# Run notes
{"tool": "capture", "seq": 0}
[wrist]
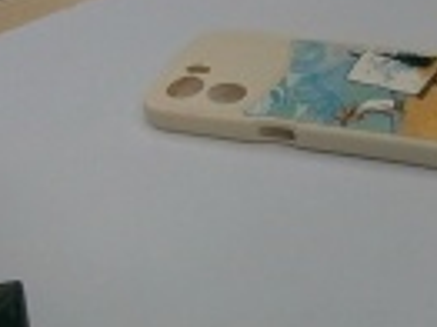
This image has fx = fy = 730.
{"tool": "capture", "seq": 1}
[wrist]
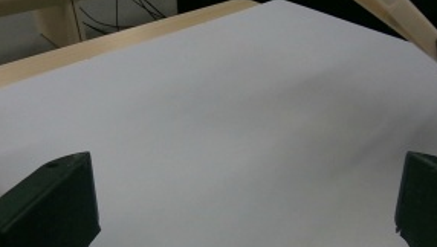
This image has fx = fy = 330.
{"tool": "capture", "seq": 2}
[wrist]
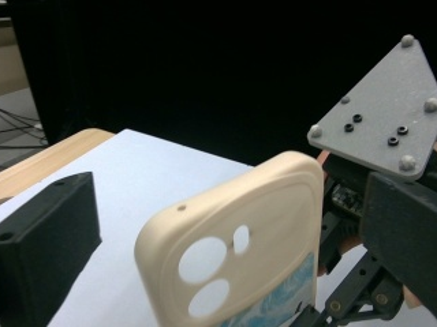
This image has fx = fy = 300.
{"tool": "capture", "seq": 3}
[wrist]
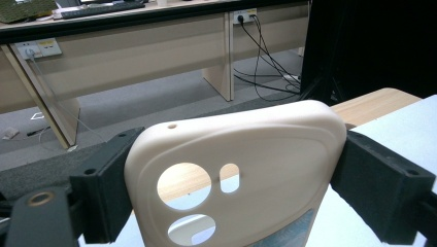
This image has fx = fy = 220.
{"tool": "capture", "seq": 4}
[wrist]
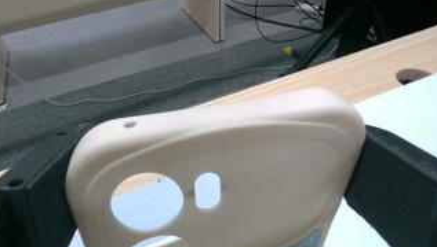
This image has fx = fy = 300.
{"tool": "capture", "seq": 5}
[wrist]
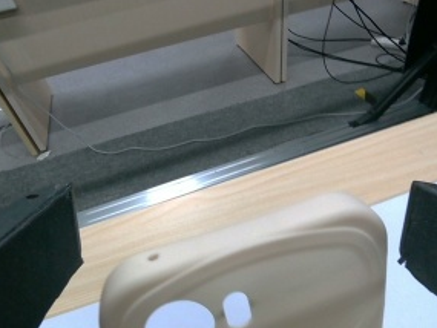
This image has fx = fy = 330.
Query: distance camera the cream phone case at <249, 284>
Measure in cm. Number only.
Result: 8.5
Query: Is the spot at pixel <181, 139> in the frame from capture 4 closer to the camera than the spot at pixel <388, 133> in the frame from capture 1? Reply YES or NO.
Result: YES
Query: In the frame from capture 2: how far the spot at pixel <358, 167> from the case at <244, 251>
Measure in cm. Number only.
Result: 8.9
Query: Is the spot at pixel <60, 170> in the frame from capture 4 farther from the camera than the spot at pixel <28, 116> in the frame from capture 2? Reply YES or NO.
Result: NO
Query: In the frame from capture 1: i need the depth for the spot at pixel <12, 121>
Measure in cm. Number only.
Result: 32.7
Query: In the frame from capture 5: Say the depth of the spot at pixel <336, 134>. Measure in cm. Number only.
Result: 137.2
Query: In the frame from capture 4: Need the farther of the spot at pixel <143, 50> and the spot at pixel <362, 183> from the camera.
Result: spot at pixel <143, 50>
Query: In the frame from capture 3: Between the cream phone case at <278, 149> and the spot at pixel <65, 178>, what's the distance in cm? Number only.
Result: 153.3
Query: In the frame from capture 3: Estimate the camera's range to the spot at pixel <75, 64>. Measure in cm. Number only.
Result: 128.7
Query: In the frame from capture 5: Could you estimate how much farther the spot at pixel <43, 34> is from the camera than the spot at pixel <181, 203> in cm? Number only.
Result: 90.1
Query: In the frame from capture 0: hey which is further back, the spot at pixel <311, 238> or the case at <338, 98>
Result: case at <338, 98>
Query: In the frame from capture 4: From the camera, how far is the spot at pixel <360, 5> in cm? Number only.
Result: 130.7
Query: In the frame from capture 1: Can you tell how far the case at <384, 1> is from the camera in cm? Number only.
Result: 20.2
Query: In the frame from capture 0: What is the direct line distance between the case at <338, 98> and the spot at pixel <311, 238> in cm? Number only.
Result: 8.0
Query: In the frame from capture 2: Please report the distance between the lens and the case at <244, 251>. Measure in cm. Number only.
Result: 11.0
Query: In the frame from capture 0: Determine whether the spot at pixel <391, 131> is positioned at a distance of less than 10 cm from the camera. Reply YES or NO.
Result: NO
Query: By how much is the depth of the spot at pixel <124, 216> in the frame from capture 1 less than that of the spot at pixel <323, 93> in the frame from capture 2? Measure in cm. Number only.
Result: 64.7
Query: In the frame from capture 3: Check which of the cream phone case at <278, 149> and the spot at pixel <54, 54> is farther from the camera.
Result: spot at pixel <54, 54>
